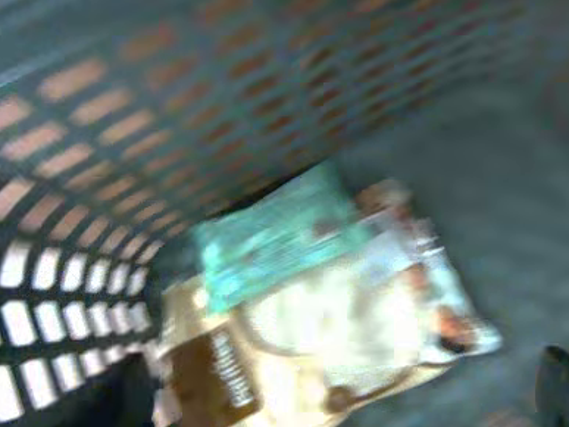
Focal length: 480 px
In camera coordinates, the spot at pixel (247, 414) has a depth of 35.6 centimetres.
From the viewpoint, the spot at pixel (480, 243) is farther than the spot at pixel (202, 118) by approximately 8.6 centimetres.
From where the picture was taken, the crinkly packet @ (318, 308) is about 36.4 centimetres away.
The range from the camera to the spot at pixel (128, 186) is 30.3 centimetres.
In camera coordinates, the spot at pixel (200, 389) has a depth of 36.2 centimetres.
The spot at pixel (262, 385) is at a depth of 35.9 centimetres.
From where the picture was taken, the spot at pixel (410, 292) is about 34.8 centimetres away.
